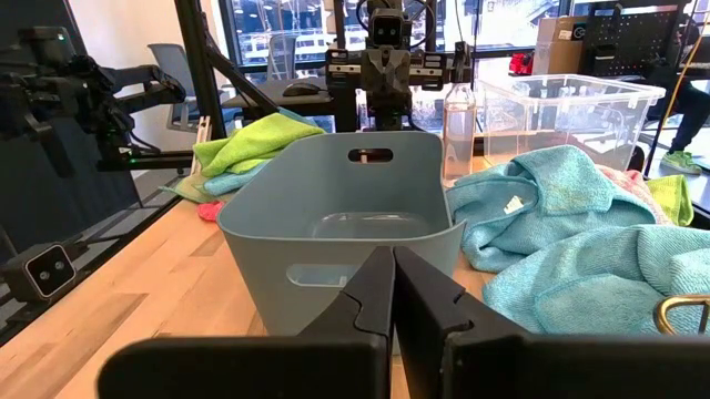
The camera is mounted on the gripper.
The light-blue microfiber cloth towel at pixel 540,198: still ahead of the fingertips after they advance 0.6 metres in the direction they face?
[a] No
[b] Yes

a

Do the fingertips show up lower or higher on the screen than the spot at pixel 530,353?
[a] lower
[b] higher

b

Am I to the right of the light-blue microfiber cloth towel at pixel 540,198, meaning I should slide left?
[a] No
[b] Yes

a

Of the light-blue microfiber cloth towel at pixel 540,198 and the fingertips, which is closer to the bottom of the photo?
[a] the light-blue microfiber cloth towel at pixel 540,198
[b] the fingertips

b

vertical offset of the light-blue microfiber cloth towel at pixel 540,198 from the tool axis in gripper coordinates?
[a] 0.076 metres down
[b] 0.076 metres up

a

